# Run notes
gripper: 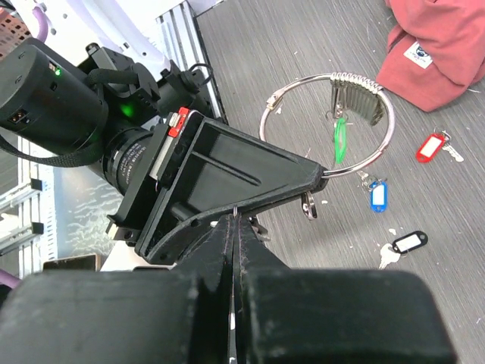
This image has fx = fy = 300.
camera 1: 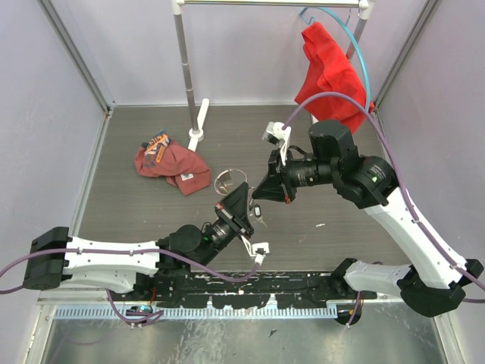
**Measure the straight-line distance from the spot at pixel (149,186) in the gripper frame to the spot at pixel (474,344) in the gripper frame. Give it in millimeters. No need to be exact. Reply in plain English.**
Going straight from the spot at pixel (149,186) in the gripper frame to the spot at pixel (474,344) in the gripper frame covers 440 millimetres.

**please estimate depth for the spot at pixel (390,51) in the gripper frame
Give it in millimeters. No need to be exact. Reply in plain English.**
The depth of the spot at pixel (390,51) in the gripper frame is 461 millimetres.

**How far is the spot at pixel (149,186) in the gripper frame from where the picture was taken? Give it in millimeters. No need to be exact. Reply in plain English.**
The distance between the camera and the spot at pixel (149,186) in the gripper frame comes out to 191 millimetres.

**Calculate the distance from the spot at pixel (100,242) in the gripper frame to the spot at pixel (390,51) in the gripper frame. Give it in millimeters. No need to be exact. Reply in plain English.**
The spot at pixel (100,242) in the gripper frame and the spot at pixel (390,51) in the gripper frame are 647 millimetres apart.

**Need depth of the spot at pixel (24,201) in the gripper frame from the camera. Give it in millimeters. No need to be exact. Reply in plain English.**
In camera coordinates, the spot at pixel (24,201) in the gripper frame has a depth of 756 millimetres.

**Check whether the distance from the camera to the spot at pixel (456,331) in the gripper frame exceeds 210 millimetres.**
Yes

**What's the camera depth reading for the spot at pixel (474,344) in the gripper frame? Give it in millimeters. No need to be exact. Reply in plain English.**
In camera coordinates, the spot at pixel (474,344) in the gripper frame has a depth of 368 millimetres.

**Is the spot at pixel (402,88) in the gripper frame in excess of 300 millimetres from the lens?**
Yes

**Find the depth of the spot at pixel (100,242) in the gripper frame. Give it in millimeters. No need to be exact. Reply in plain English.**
The camera is separated from the spot at pixel (100,242) in the gripper frame by 628 millimetres.

